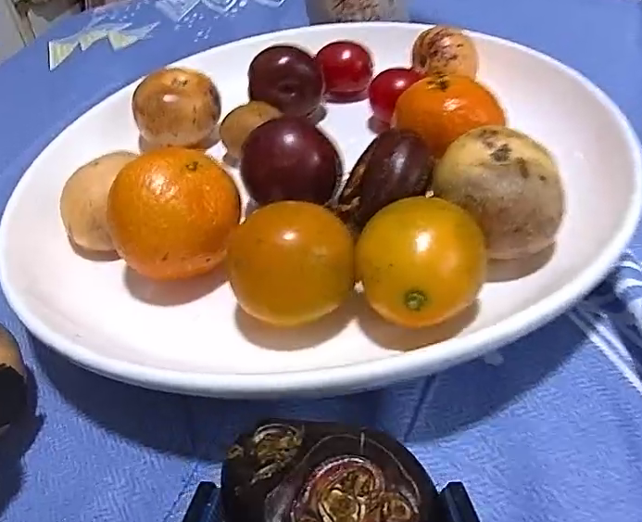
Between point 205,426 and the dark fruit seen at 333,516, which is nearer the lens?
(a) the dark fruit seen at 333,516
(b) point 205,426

a

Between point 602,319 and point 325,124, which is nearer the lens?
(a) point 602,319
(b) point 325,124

a

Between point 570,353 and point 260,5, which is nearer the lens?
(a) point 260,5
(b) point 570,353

b

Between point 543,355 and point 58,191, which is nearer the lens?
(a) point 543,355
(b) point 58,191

a

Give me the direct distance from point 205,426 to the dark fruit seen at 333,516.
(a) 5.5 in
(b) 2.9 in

b

